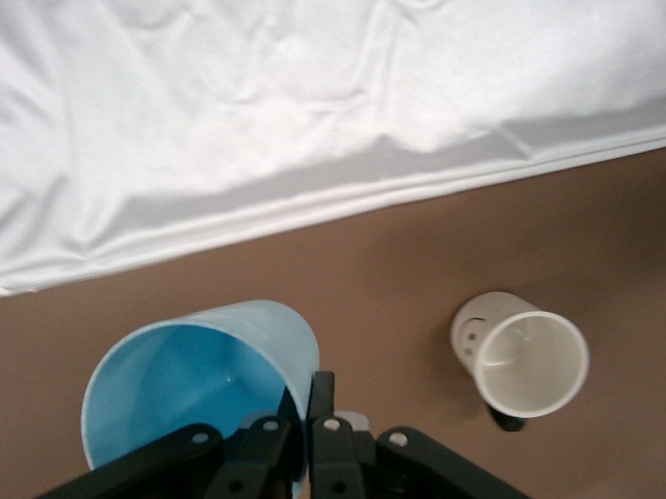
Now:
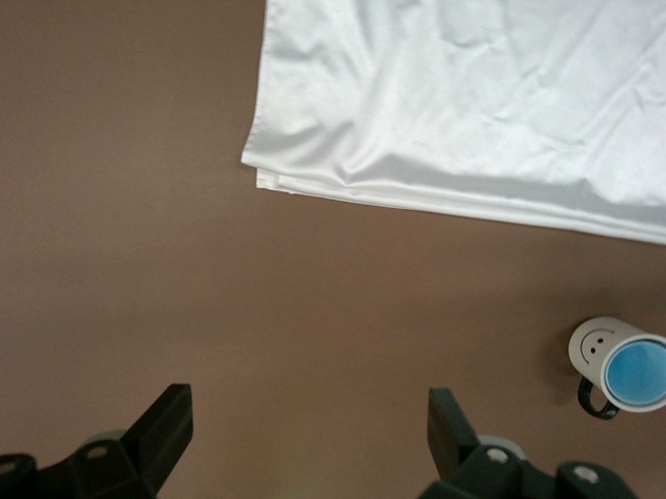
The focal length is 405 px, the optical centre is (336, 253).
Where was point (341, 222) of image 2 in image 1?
[112, 302]
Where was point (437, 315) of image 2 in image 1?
hidden
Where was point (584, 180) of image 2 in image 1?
[382, 136]
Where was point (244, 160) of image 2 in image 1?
out of view
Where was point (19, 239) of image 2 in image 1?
out of view
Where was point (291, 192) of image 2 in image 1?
[34, 290]
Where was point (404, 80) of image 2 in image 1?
[103, 98]
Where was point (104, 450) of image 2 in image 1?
on the gripper
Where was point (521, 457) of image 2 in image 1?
on the gripper
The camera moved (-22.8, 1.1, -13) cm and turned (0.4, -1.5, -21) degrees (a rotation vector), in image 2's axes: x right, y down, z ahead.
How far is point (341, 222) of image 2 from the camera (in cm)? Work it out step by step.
In image 1: (112, 302)
Lens distortion: small
Without the rotation = (112, 302) rotated by (-0.4, 1.5, 21) degrees = (122, 224)
Parallax in x = 122 − 341 = -219 px
Pixels from centre = 122 − 336 = -214 px
Depth = (focal length × move right − pixels from centre × move ahead) / parallax = (405 × (-22.8) − (-214) × (-13)) / (-219) = (-9234 − 2782) / (-219) = -12016 / (-219) = 54.9 cm
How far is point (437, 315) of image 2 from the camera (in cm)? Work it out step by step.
In image 1: hidden, so can't triangulate
Depth by eye ≈ 55.3 cm
